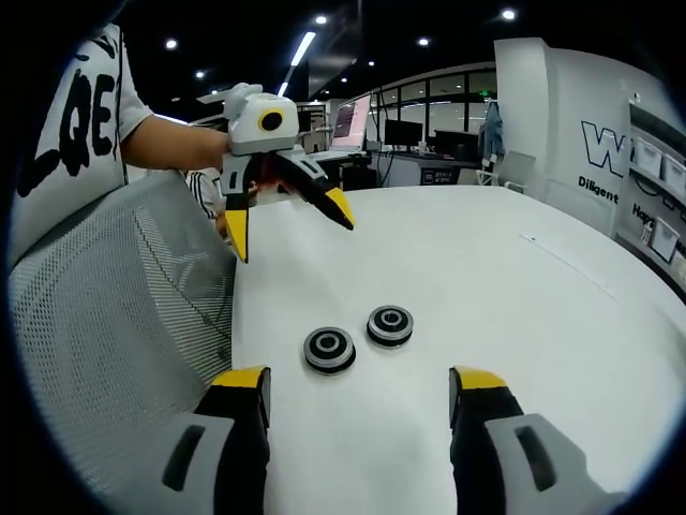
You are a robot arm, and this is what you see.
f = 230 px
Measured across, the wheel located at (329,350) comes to 4.3 cm.
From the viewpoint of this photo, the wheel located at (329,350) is 17.5 cm away.
